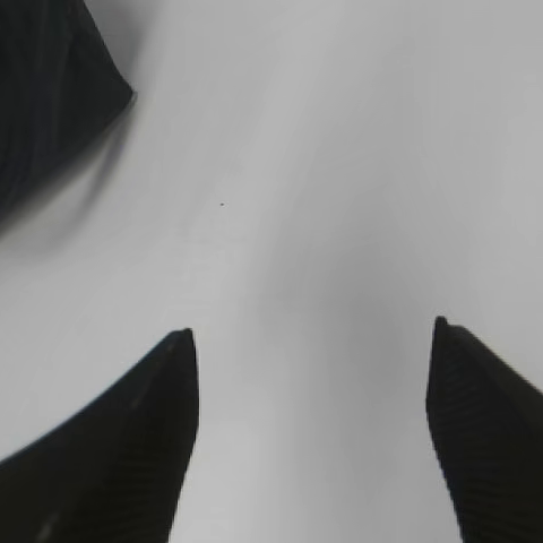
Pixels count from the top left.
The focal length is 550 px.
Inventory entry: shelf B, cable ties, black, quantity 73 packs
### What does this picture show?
It shows a mostly bare, pale surface with two dark gripper fingers at the bottom and part of a dark object in the top left corner.

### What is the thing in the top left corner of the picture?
It is a black object with a pointed corner, only partly in view, and it's not clear what it is.

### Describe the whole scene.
A plain white or light grey surface fills most of the view, with soft shadows across it and a tiny dark speck. The two dark fingers of a gripper reach in from the lower left and lower right, with nothing held between them. Part of a black object pokes in at the upper left and casts a shadow.

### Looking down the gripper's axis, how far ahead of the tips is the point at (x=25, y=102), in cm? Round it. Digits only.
22

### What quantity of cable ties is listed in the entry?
73 packs

